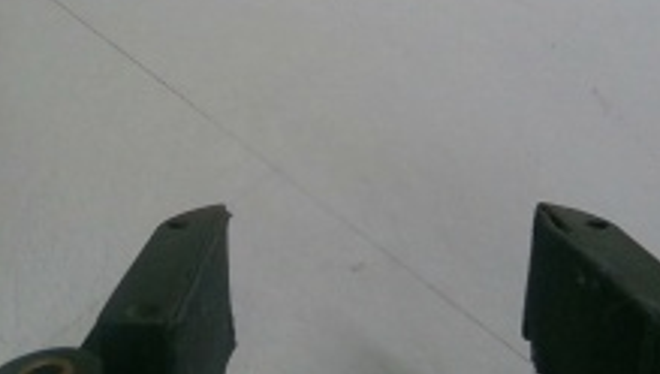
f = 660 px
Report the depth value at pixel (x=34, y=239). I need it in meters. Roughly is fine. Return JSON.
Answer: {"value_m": 0.15}
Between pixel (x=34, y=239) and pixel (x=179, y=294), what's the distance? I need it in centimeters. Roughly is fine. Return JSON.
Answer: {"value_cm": 9}
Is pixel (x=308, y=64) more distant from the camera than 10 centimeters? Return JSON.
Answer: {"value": true}
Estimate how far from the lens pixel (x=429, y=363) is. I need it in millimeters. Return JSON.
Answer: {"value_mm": 137}
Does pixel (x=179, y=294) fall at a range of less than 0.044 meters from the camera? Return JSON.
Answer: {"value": false}
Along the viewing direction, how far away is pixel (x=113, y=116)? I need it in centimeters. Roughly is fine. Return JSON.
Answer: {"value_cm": 18}
